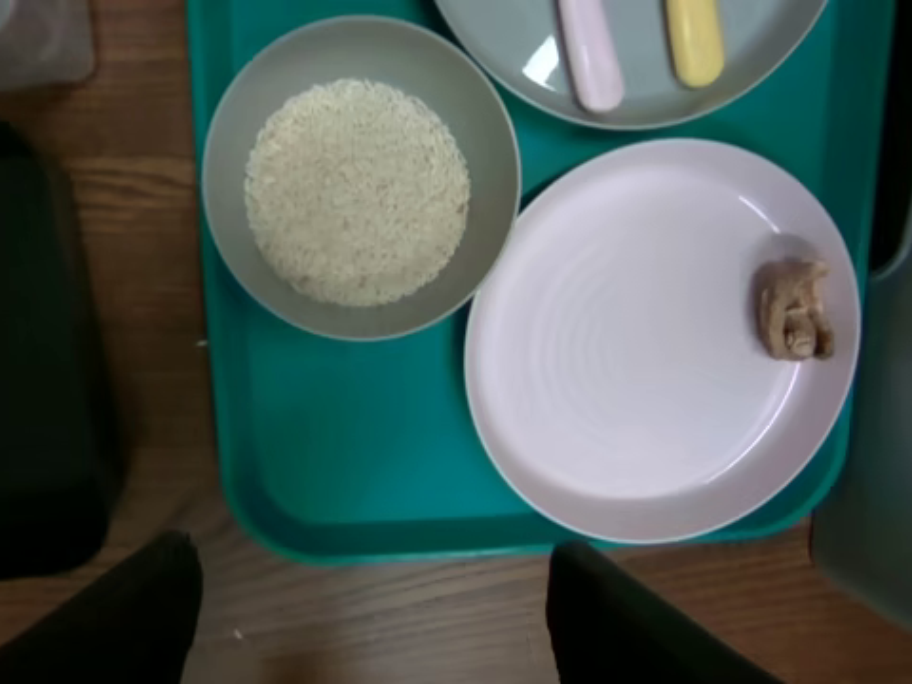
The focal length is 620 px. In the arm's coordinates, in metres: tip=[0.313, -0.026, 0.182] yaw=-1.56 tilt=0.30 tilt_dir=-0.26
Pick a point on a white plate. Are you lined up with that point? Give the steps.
White plate: pixel (650, 428)
Spot straight below the gripper: (340, 344)
Error right in the image ≈ 0.153 m
Error up in the image ≈ -0.043 m
Image right, in the arm's axes = (cos(yaw), sin(yaw)) = (cos(-1.56), sin(-1.56)) = (0.011, -1.000)
Image up, in the arm's axes = (-sin(yaw), cos(yaw)) = (1.000, 0.011)
Move = error right · image right + error up · image up = 0.153 · (0.011, -1.000) + (-0.043) · (1.000, 0.011) = (-0.041, -0.153) m
New position = tip + move = (0.313, -0.026) + (-0.041, -0.153) = (0.272, -0.179) m
Distance to move = √((-0.041)² + (-0.153)²) = 0.158 m
Lined up (within 0.02 m)? 0.158 ≥ 0.02, so no
